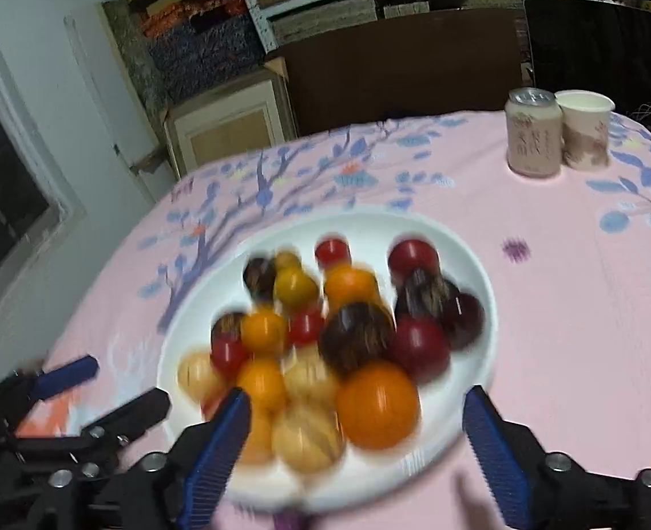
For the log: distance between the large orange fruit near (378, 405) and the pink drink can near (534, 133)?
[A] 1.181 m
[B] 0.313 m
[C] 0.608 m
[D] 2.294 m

[B]

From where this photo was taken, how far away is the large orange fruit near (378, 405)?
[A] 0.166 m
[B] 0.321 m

[A]

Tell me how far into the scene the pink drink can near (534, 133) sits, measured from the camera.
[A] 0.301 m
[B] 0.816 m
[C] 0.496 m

[A]

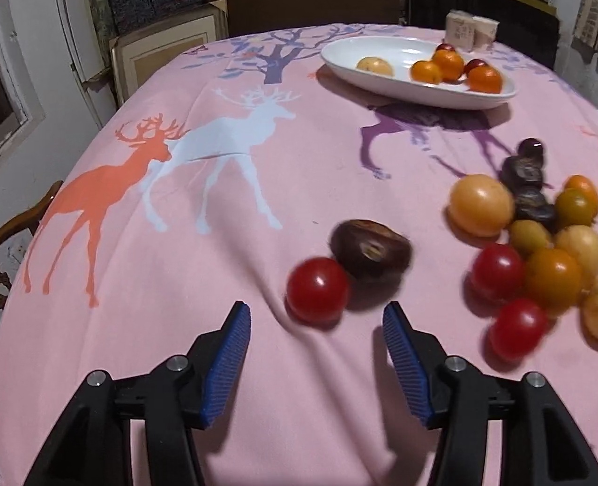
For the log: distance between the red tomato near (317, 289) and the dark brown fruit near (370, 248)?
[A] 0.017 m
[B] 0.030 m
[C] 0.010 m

[B]

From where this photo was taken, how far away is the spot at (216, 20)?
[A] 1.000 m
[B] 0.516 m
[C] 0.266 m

[A]

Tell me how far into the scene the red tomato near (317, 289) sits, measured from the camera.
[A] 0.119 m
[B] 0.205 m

[A]

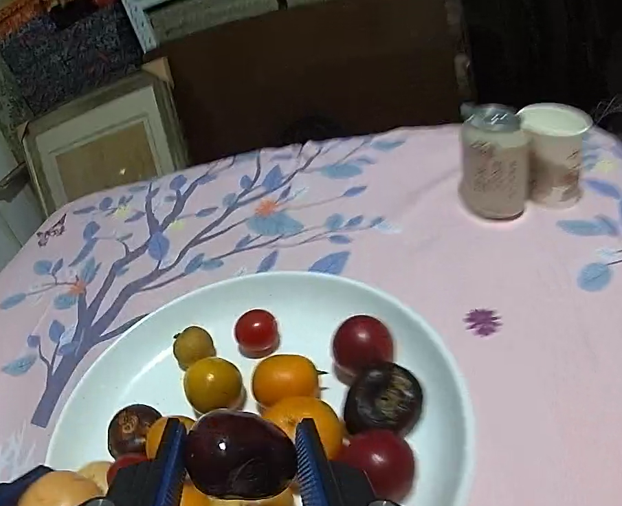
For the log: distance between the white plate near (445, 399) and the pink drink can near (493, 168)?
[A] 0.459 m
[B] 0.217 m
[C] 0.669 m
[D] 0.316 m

[B]

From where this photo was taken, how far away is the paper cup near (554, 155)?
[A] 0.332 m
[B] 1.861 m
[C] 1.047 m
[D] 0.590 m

[A]

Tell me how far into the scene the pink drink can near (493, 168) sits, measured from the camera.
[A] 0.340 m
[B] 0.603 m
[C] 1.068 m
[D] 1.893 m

[A]

